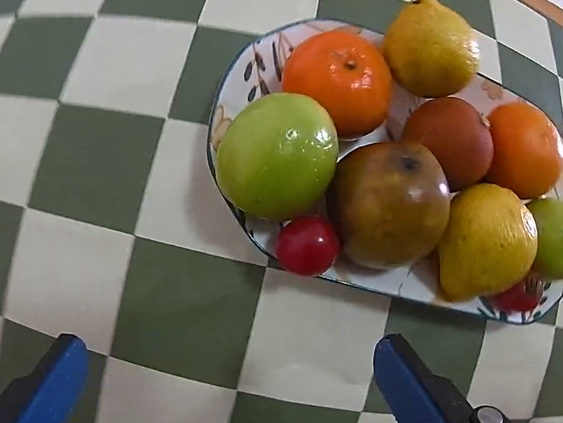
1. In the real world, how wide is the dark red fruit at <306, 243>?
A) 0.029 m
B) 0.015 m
A
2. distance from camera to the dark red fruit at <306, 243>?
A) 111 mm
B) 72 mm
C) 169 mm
C
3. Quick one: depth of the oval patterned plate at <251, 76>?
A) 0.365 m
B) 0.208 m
B
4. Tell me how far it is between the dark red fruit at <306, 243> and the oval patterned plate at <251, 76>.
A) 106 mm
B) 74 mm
A
